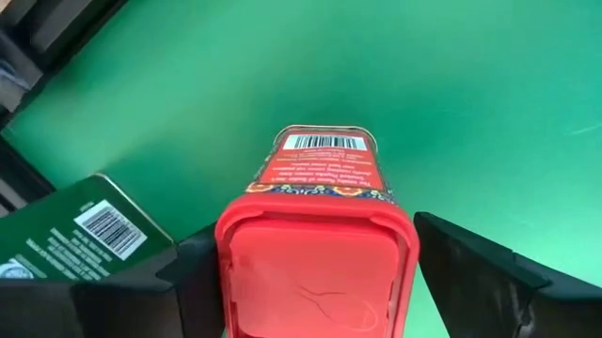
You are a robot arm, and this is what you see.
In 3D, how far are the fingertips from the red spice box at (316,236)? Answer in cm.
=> 2.9
